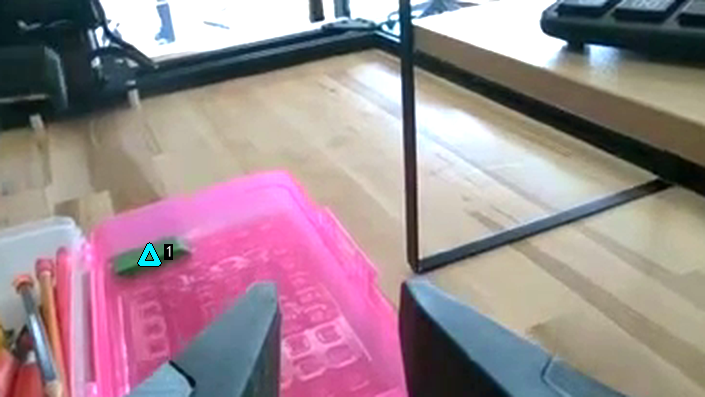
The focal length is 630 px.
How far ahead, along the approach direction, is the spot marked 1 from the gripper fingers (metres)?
~0.268 m

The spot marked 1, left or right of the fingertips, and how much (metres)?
0.100 m left

